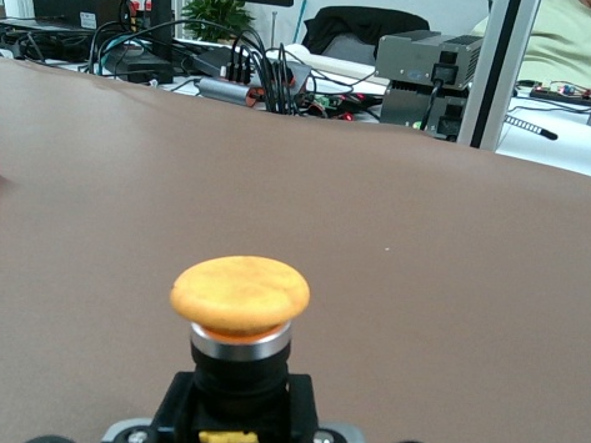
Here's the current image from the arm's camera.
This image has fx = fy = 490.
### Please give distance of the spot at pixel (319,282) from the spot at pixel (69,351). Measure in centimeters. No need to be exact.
Looks like 14 cm.

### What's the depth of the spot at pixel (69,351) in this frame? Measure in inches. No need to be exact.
The camera is 8 in from the spot at pixel (69,351).

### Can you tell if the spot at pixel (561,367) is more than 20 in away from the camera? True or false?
False

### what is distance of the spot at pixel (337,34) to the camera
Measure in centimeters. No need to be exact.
The spot at pixel (337,34) sits about 201 cm away.

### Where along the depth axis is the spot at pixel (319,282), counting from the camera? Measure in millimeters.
Approximately 288 mm.

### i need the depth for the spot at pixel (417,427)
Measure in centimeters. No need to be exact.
About 20 cm.

